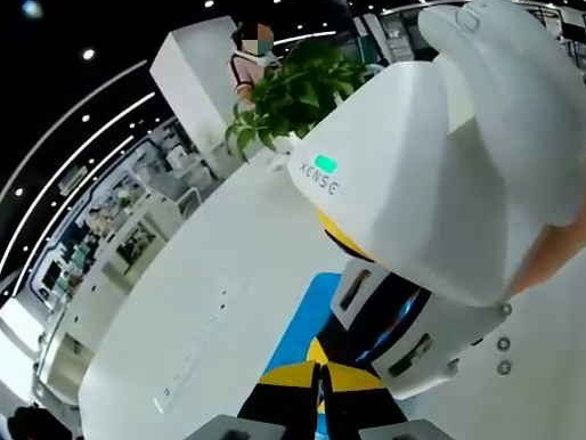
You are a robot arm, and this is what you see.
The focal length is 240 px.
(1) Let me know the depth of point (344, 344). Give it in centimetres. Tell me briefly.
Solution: About 12.3 centimeters.
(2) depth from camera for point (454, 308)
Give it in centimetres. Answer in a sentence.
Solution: The camera is 7.7 centimeters from point (454, 308).
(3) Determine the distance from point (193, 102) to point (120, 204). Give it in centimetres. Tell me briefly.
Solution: About 232.1 centimeters apart.
